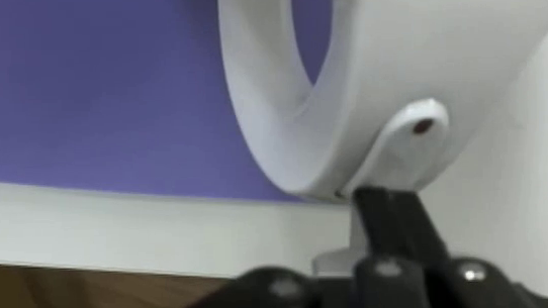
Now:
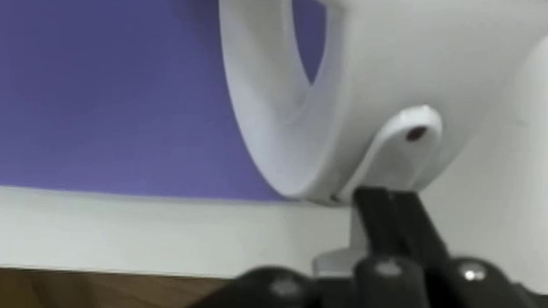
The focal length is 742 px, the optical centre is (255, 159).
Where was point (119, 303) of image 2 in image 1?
[114, 301]
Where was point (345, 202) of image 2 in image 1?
[347, 200]
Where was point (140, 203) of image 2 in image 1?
[136, 201]
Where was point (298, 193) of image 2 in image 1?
[301, 189]
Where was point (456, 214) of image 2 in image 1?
[455, 215]
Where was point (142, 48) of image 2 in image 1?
[140, 46]
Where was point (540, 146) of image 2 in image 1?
[537, 149]
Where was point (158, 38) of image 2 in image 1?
[156, 36]
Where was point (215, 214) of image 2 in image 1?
[212, 213]
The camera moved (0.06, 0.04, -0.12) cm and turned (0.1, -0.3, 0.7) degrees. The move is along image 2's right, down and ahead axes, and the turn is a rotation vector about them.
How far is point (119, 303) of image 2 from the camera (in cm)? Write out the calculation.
Match in image 1: (114, 301)
Lens distortion: small
Corrected for the turn = (114, 301) rotated by (-0.1, 0.3, -0.7) degrees = (120, 304)
Shift in x = 120 - 119 = 1 px, too small to triangulate
Depth: about 126.7 cm
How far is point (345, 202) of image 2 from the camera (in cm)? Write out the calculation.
Match in image 1: (347, 200)
Lens distortion: small
Corrected for the turn = (347, 200) rotated by (-0.1, 0.3, -0.7) degrees = (351, 200)
Shift in x = 351 - 345 = 6 px, too small to triangulate
Depth: about 17.3 cm
